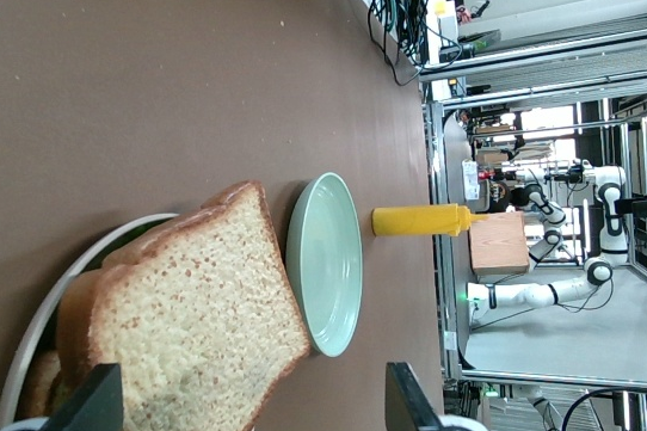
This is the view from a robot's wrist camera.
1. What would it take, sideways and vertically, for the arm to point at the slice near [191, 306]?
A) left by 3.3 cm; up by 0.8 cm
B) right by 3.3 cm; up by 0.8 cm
A
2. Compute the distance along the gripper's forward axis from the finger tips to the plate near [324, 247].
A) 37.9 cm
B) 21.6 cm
A
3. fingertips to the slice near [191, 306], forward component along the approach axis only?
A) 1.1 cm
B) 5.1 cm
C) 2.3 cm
B
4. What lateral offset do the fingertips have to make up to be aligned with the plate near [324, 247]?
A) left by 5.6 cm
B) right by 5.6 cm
B
